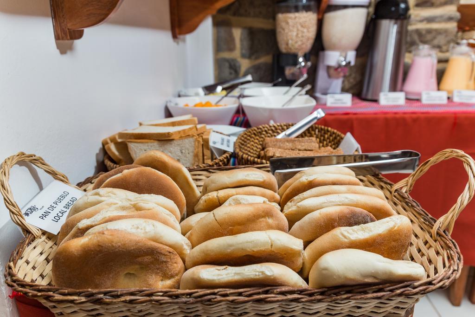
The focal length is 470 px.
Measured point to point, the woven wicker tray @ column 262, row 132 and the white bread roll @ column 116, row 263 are 44.6 cm apart.
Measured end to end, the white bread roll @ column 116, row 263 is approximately 11.7 cm.
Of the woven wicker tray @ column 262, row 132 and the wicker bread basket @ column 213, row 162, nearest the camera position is the wicker bread basket.
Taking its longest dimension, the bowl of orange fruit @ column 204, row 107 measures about 13.1 cm.
